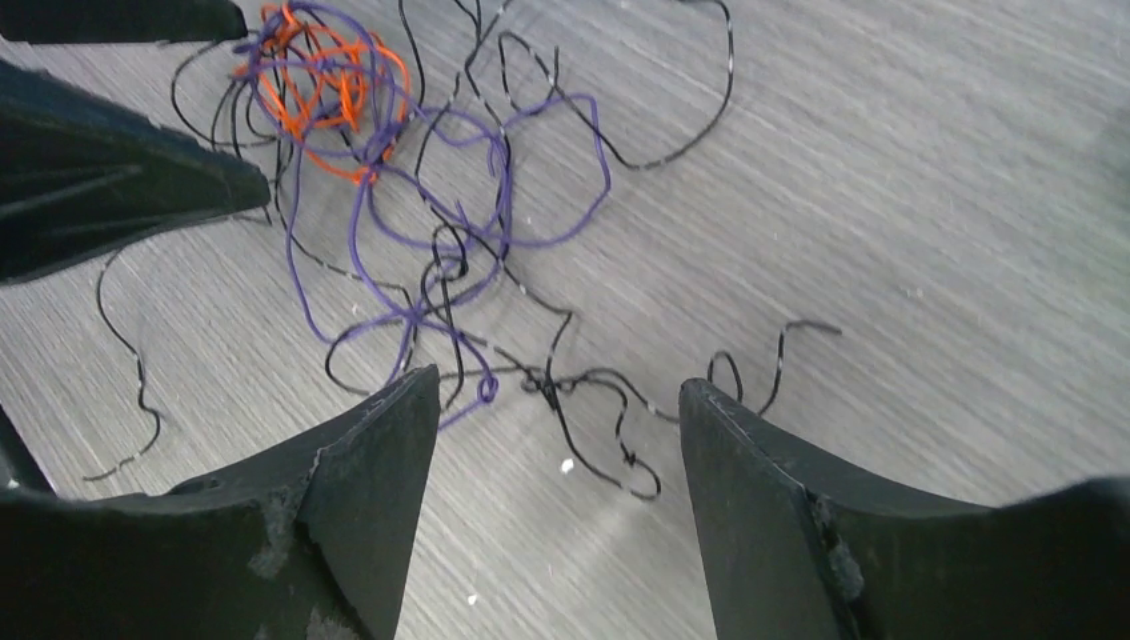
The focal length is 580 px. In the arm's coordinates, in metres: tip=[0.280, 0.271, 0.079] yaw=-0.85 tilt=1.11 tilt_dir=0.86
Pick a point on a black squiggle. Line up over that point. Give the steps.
Black squiggle: pixel (551, 390)
Spot straight below the gripper: (610, 403)
Gap right in the picture ≈ -0.022 m
Gap up in the picture ≈ 0.005 m
Picture right, in the arm's axes = (cos(yaw), sin(yaw)) = (cos(-0.85), sin(-0.85)) = (0.660, -0.751)
Picture up, in the arm's axes = (-sin(yaw), cos(yaw)) = (0.751, 0.660)
Move = gap right × picture right + gap up × picture up = -0.022 × (0.660, -0.751) + 0.005 × (0.751, 0.660) = (-0.011, 0.020) m
Target = tip + move = (0.280, 0.271) + (-0.011, 0.020) = (0.269, 0.291) m
Length of the move = √((-0.011)² + 0.020²) = 0.023 m
Lined up to begin with (within 0.02 m)? 0.023 ≥ 0.02, so no
